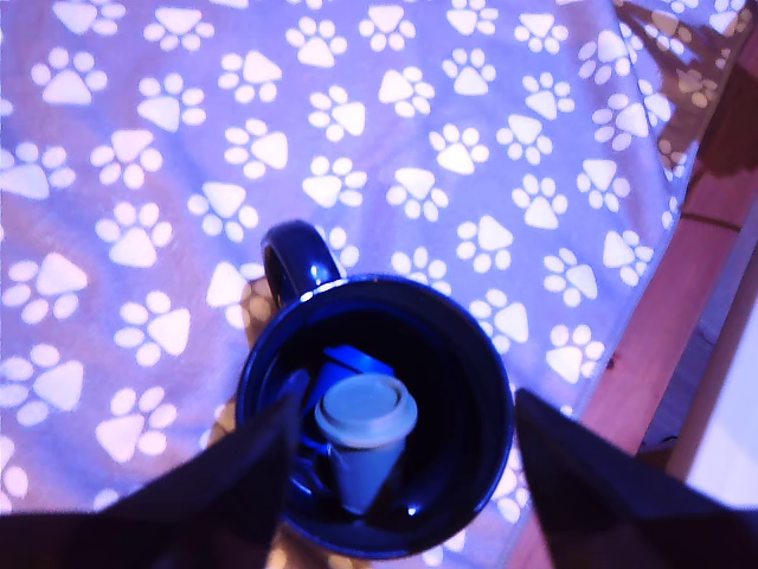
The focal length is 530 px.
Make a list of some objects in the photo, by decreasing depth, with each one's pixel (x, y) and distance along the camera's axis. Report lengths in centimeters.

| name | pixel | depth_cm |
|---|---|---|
| paw print blanket | [528, 165] | 30.3 |
| blue plastic piece | [342, 362] | 20.7 |
| dark blue mug | [455, 456] | 18.2 |

